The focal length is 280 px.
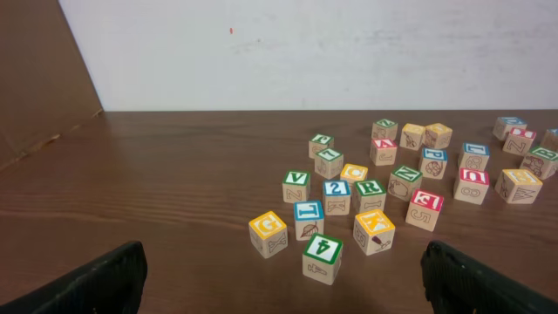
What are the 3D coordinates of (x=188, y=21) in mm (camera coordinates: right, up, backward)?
(-182, 267, -553)

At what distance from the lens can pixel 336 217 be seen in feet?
1.103

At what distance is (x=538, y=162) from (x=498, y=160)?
0.051 metres

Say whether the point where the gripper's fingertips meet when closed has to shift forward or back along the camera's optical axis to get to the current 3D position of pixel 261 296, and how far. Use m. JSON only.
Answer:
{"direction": "forward", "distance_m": 0.162}

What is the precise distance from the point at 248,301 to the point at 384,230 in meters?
0.144

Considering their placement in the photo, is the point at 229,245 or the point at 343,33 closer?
the point at 229,245

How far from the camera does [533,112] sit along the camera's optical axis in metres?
0.544

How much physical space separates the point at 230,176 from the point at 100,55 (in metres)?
0.451

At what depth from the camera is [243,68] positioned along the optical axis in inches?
23.20

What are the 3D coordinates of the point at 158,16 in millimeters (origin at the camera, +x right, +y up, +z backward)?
(-243, 279, -556)

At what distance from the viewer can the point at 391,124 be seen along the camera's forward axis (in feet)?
1.535

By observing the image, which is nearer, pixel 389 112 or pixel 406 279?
pixel 406 279

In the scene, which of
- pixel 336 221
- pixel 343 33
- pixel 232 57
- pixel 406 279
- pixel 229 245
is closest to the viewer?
pixel 406 279

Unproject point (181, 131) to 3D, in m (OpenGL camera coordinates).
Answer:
(-0.198, 0.052, -0.563)

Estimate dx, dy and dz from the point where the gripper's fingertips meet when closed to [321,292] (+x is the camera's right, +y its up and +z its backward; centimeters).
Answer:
(3.7, -8.9, -16.1)

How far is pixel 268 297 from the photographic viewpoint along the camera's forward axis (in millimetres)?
255

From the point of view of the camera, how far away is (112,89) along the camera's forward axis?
65.3cm

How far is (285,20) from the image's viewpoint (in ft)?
1.741

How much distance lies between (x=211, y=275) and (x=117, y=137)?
40.9cm

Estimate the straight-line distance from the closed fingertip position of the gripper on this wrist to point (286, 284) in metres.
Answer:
0.191

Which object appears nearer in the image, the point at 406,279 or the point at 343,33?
the point at 406,279

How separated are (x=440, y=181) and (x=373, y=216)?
0.498 feet

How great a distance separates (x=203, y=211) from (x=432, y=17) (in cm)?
50.3

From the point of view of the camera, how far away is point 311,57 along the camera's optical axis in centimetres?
55.9

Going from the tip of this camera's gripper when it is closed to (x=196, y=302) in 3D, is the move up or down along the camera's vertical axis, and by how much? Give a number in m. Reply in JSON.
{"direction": "down", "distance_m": 0.098}

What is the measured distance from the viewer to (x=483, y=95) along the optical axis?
556 mm

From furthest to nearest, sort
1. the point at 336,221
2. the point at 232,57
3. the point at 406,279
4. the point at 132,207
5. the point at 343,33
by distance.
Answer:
the point at 232,57 > the point at 343,33 > the point at 132,207 > the point at 336,221 > the point at 406,279
